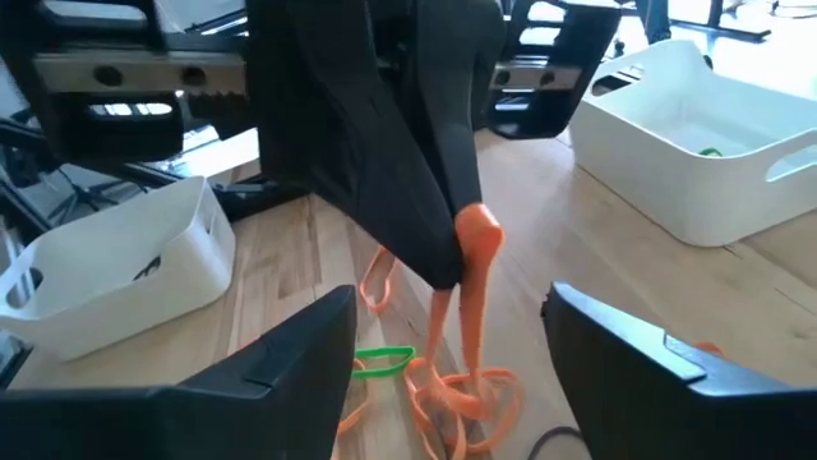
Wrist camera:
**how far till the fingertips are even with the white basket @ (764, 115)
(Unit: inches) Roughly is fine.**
10

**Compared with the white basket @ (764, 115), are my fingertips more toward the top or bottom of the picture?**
Bottom.

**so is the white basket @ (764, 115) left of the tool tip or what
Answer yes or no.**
No.

